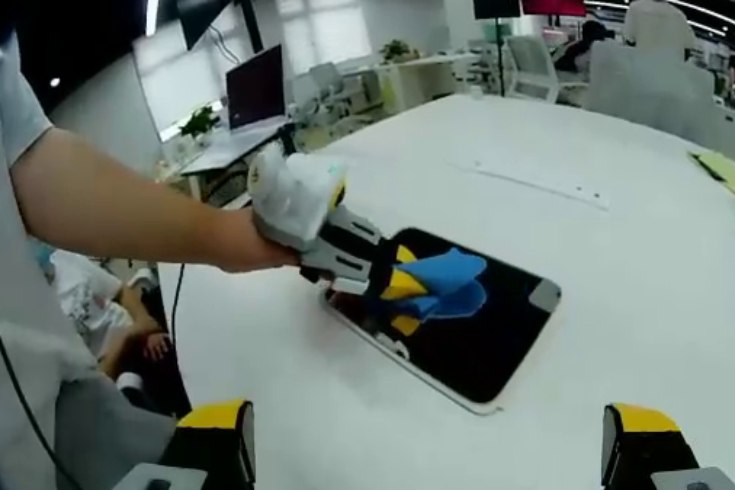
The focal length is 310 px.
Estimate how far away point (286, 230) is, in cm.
23.0
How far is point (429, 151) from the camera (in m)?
0.641
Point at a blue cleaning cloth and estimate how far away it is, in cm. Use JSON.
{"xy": [449, 274], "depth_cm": 29.4}
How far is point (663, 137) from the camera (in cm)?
62.3
